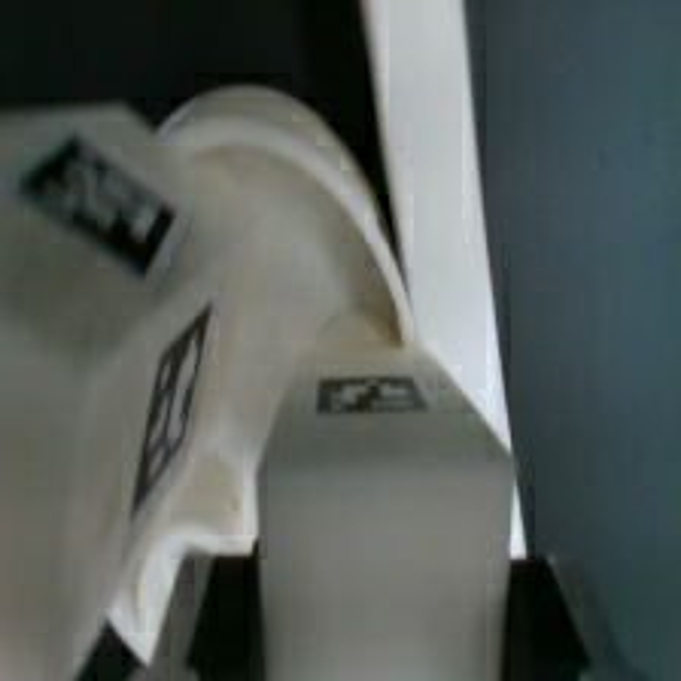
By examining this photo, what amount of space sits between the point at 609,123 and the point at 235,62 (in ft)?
0.37

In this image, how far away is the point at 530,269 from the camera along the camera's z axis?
0.513ft

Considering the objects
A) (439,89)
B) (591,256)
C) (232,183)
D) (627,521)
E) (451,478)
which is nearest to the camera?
(451,478)

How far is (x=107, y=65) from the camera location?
0.14 m

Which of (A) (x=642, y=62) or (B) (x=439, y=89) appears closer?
(B) (x=439, y=89)

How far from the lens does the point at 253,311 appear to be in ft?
0.48

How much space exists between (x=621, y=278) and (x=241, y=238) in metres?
0.12

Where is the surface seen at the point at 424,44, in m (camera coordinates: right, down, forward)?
(0.018, -0.038, 0.111)

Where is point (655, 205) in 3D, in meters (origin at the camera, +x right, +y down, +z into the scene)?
(0.099, -0.023, 0.154)

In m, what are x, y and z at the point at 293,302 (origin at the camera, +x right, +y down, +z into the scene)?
(-0.016, -0.006, 0.147)

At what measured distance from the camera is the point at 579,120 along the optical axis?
14.7 centimetres

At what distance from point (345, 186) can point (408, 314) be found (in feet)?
0.08

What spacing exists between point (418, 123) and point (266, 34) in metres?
0.05

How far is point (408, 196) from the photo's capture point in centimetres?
11.8

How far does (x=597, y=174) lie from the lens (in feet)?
0.50

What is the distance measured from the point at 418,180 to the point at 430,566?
0.06 meters

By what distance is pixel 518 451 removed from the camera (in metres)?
0.17

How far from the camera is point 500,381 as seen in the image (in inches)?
5.18

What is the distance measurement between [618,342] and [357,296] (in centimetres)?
9.3

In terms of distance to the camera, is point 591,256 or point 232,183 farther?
point 591,256

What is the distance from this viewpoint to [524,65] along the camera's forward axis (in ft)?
0.47

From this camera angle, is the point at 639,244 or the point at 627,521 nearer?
the point at 639,244

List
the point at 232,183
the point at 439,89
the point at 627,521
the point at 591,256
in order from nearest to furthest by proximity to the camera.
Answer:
the point at 439,89 < the point at 232,183 < the point at 591,256 < the point at 627,521
